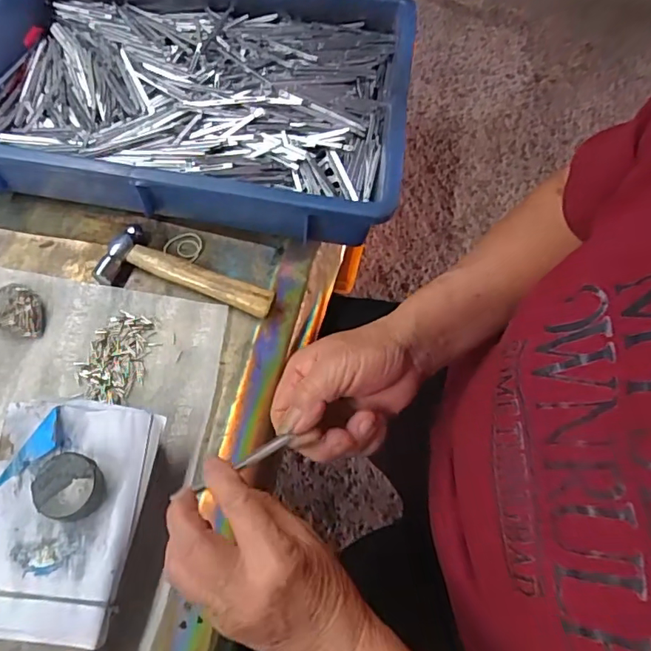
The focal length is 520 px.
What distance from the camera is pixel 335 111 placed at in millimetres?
473

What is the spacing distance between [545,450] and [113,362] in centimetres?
31.3

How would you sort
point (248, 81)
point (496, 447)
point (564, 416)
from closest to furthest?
point (564, 416)
point (496, 447)
point (248, 81)

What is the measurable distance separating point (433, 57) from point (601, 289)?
47.47 inches

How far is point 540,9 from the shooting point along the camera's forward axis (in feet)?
4.33

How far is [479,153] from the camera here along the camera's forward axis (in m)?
1.17

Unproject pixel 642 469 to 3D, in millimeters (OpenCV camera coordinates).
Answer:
(129, 58, 234)

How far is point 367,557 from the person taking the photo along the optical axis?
486 millimetres

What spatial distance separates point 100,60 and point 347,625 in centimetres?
54.3

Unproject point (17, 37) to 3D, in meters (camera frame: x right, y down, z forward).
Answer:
(-0.328, -0.307, 0.492)

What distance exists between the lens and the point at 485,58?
4.182ft

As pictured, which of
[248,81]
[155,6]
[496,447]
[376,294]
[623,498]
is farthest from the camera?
[376,294]

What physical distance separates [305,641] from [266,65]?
47.3 cm

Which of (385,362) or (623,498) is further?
(385,362)

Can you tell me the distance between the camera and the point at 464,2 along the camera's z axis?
1.34 metres

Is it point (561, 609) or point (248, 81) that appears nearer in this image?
point (561, 609)

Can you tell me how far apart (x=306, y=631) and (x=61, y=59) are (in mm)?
573

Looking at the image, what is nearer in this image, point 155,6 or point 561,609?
point 561,609

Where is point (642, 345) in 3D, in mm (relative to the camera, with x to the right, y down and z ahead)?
(137, 7, 243)

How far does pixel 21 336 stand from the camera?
40.8 cm

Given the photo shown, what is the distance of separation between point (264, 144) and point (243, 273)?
12.0 centimetres

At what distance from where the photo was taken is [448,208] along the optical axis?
1.12 meters

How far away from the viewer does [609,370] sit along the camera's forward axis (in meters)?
0.26
